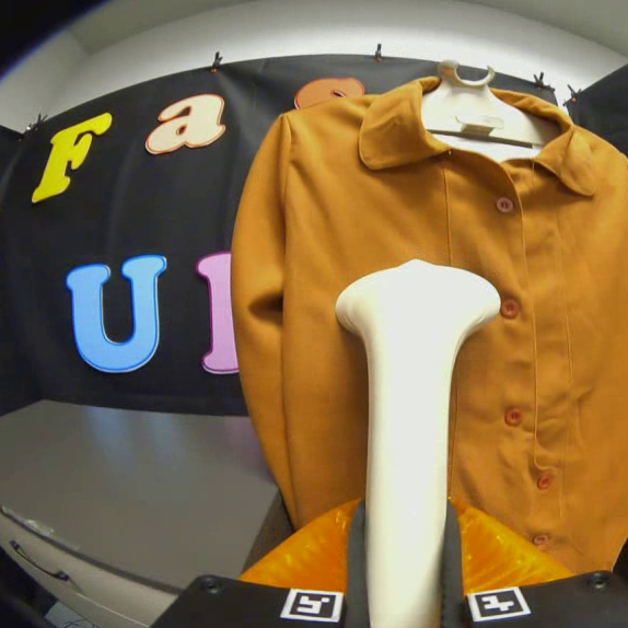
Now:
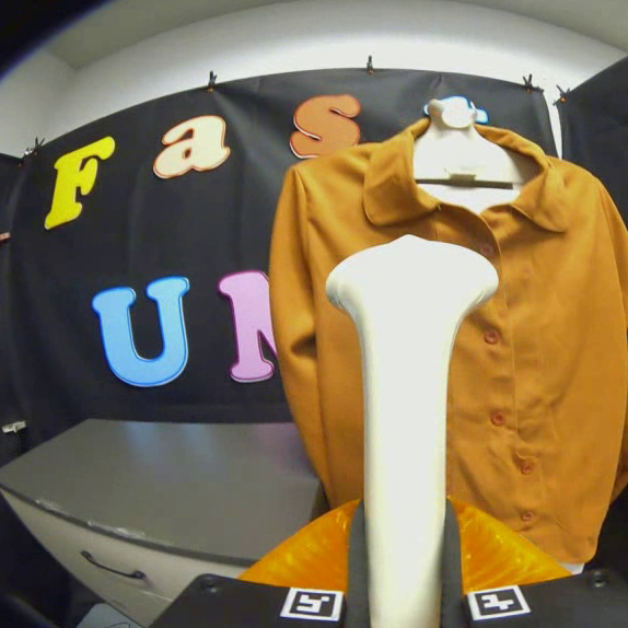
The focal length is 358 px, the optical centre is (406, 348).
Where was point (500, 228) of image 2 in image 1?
[521, 181]
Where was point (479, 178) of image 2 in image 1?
[495, 134]
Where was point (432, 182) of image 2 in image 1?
[441, 132]
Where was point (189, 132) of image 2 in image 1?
[186, 110]
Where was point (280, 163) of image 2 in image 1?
hidden
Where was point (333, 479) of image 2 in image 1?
[295, 488]
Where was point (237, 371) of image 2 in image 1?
[209, 361]
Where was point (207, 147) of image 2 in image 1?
[202, 124]
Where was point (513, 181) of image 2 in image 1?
[533, 141]
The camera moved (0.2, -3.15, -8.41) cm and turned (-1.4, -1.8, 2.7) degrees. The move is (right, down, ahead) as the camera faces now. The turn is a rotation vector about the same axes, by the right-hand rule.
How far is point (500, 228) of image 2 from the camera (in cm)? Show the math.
Same point in image 1: (521, 181)
Lens distortion: too large to triangulate
Estimated depth: about 34.3 cm
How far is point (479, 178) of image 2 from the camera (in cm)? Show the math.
Same point in image 1: (495, 134)
Lens distortion: too large to triangulate
Estimated depth: about 35.1 cm
